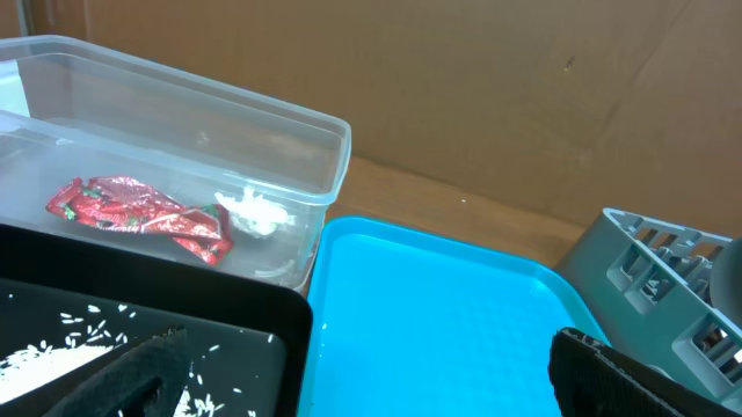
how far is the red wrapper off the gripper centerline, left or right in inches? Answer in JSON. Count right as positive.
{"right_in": -8.1}
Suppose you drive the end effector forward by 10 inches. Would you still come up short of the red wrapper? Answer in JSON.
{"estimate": false}
